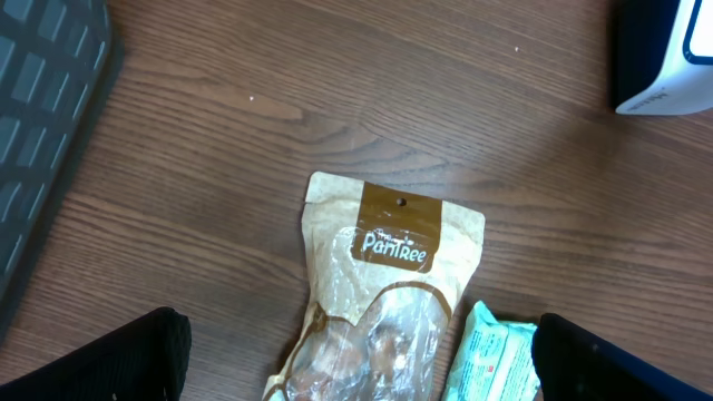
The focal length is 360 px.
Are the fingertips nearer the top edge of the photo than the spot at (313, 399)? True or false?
True.
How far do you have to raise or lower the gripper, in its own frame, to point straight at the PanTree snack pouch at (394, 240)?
It's 8.0 centimeters down.
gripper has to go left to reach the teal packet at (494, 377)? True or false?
False.
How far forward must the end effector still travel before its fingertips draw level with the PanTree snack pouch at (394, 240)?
That'd be 17.1 centimeters.
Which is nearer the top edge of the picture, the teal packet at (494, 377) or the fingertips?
The fingertips are nearer the top of the picture than the teal packet at (494, 377).
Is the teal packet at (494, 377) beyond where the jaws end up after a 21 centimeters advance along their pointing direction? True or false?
False.
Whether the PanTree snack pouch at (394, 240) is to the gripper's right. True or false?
True.
